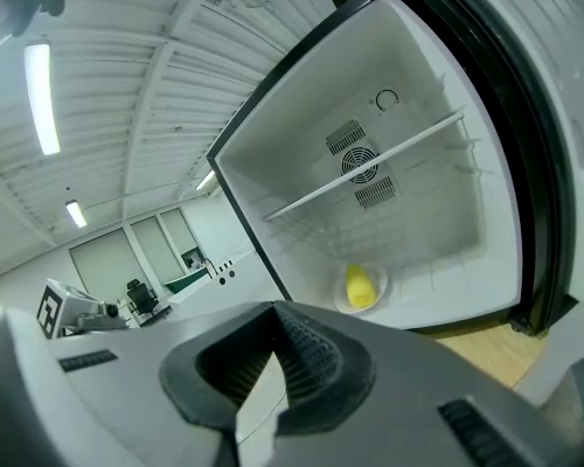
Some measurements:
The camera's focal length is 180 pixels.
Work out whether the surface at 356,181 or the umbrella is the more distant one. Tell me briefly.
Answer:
I don't see the umbrella anywhere in the frame.
Can you see the corn? Reply YES or NO.
Answer:
YES.
